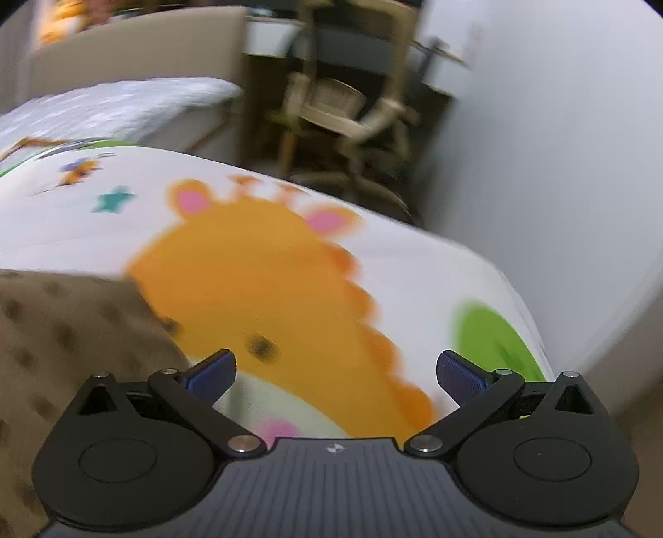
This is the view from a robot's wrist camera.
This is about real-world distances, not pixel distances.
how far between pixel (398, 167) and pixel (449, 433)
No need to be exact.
1151 millimetres
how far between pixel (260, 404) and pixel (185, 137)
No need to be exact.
878 millimetres
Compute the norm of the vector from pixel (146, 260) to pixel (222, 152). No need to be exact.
976 millimetres
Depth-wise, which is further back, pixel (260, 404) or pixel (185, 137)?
pixel (185, 137)
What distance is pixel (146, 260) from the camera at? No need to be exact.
274 millimetres
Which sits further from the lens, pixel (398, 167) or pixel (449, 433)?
pixel (398, 167)
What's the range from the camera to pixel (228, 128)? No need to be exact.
1050 millimetres
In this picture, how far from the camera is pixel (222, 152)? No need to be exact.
1083 millimetres
